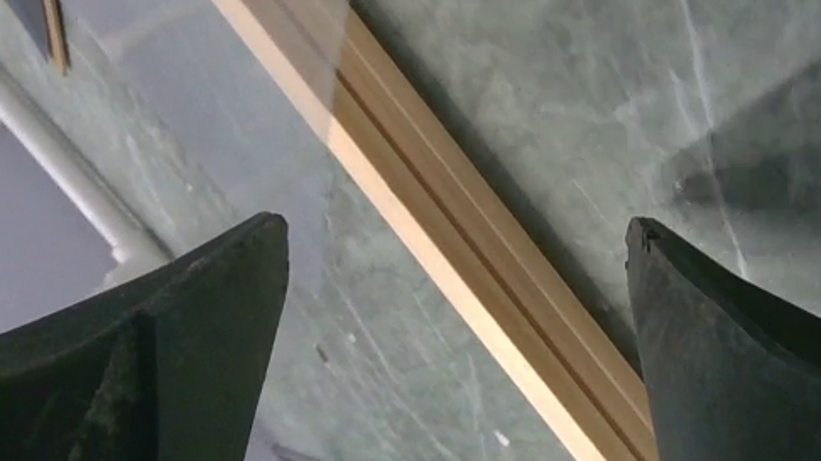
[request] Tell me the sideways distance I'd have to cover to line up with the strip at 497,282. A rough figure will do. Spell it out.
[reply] Right: one centimetre
